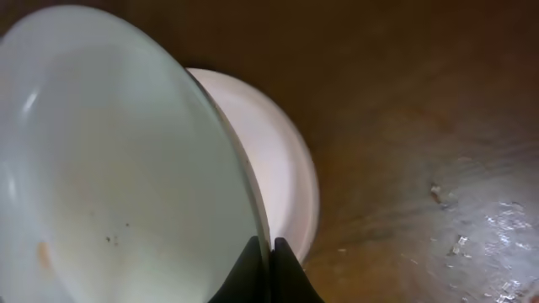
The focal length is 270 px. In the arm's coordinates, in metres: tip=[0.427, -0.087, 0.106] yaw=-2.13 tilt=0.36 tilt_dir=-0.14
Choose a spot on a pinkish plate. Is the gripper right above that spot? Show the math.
Pinkish plate: pixel (286, 185)
Spot straight below the gripper: (290, 181)
Error right in the image ≈ -0.002 m
Error up in the image ≈ -0.002 m
Image right, in the arm's axes = (cos(yaw), sin(yaw)) = (cos(-2.13), sin(-2.13)) = (-0.531, -0.848)
Image up, in the arm's axes = (-sin(yaw), cos(yaw)) = (0.848, -0.531)
Move = error right × image right + error up × image up = -0.002 × (-0.531, -0.848) + (-0.002) × (0.848, -0.531) = (-0.001, 0.003) m
Target = tip + move = (0.427, -0.087) + (-0.001, 0.003) = (0.426, -0.084) m
Distance to move = √((-0.001)² + 0.003²) = 0.003 m
Lined up (within 0.02 m)? 0.003 < 0.02, so yes
